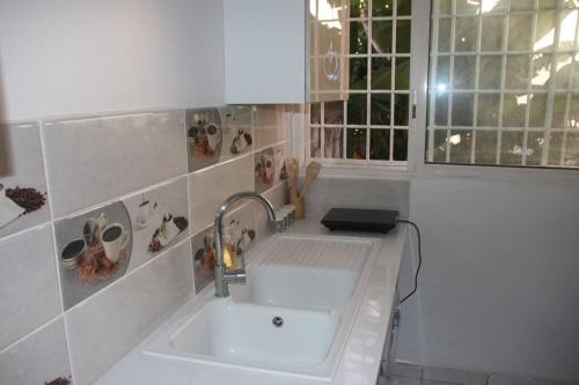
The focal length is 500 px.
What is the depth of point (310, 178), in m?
2.45
